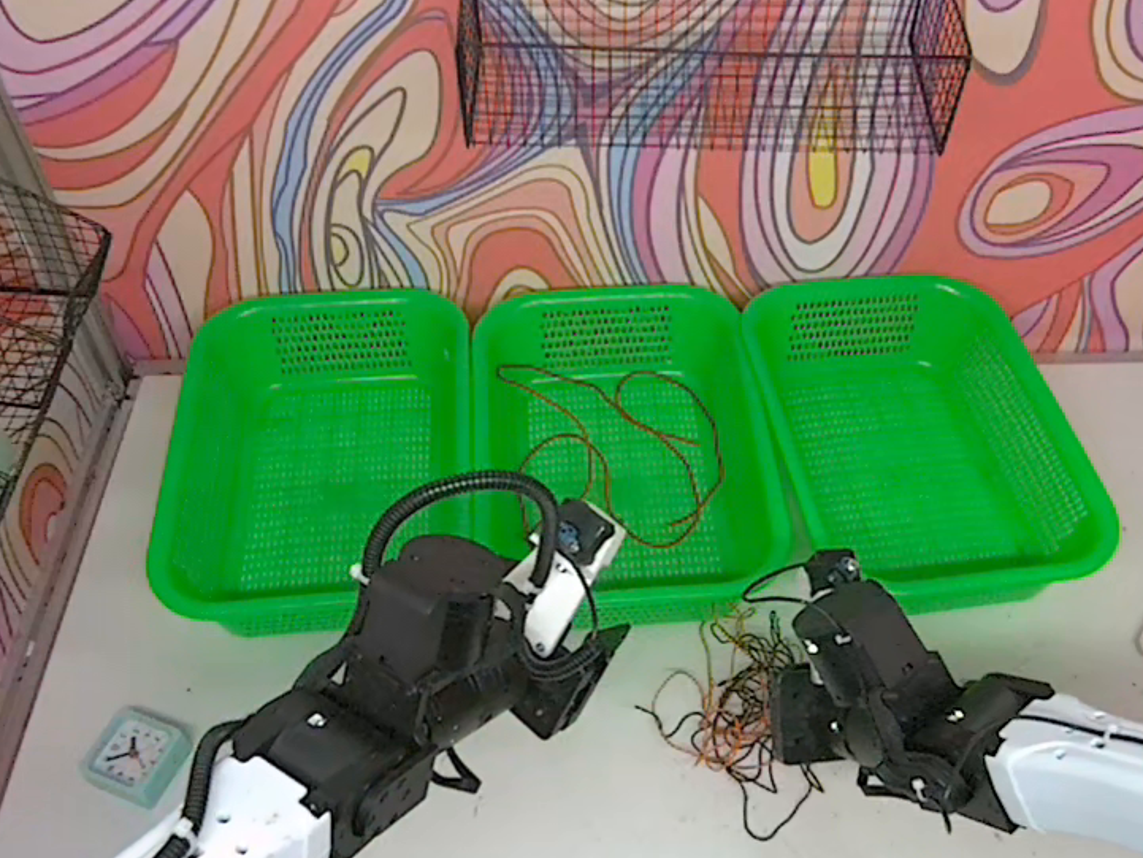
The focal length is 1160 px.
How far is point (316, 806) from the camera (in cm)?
54.1
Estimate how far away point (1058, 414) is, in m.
1.07
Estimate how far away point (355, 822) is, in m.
0.57
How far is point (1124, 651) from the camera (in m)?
1.02
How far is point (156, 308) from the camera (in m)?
1.22
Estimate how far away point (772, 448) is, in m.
1.04
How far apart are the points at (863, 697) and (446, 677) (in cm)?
26.4
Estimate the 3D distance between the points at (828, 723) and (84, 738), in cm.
60.3
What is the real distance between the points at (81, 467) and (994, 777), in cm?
96.8
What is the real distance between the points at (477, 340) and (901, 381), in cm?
44.5
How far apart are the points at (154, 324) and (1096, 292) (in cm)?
99.9
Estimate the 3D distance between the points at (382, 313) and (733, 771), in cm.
57.8
